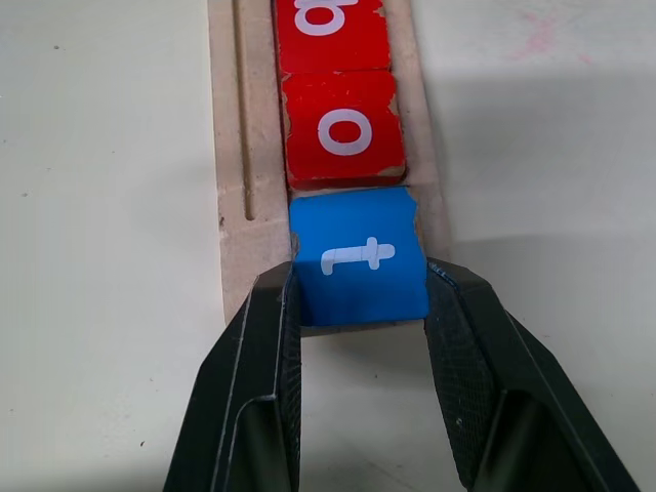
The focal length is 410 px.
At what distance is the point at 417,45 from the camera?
0.135 meters

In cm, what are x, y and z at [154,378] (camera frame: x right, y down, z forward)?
(-4.9, 3.9, 11.7)

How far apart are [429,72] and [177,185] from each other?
0.296 ft

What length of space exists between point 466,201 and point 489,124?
2.9cm

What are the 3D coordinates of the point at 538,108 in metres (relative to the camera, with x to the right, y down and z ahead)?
(0.071, -0.046, 0.132)

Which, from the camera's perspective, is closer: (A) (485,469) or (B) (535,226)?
(A) (485,469)

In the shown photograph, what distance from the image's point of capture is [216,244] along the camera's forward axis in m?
0.124

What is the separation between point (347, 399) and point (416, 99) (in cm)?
8.9

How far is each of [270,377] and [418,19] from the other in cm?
13.0

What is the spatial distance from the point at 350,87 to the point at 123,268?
0.087m

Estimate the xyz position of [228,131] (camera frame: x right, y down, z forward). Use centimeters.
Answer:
(-2.8, -3.4, 11.9)

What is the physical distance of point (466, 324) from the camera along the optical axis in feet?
0.227

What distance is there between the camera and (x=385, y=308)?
0.093 meters

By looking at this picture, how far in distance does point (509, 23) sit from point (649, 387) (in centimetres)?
12.5

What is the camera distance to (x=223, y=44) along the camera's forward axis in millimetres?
126

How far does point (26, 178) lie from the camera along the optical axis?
5.18 inches

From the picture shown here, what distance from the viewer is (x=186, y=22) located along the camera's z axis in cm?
14.3

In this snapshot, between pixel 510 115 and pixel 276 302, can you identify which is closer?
pixel 276 302

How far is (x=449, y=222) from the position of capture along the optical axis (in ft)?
0.390

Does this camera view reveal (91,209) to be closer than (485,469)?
No

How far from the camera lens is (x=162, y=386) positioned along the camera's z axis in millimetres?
117

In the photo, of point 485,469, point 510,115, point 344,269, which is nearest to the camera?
point 485,469

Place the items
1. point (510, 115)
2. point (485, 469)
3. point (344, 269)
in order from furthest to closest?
point (510, 115) > point (344, 269) > point (485, 469)
